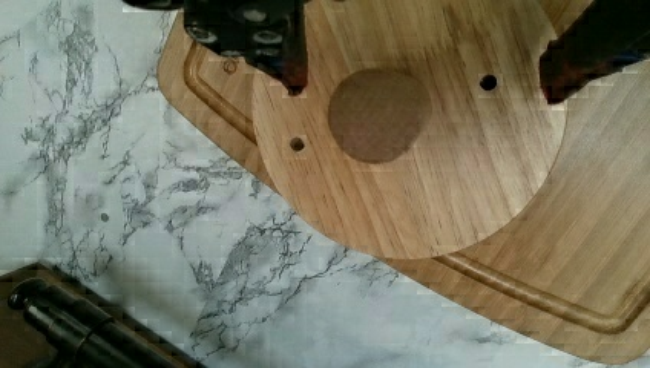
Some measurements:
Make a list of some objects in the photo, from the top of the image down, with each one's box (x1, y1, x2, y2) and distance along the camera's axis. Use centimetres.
- round wooden board: [253, 0, 566, 259], 19.8 cm
- wooden cutting board: [158, 0, 650, 363], 23.2 cm
- black cylindrical object: [8, 279, 175, 368], 23.1 cm

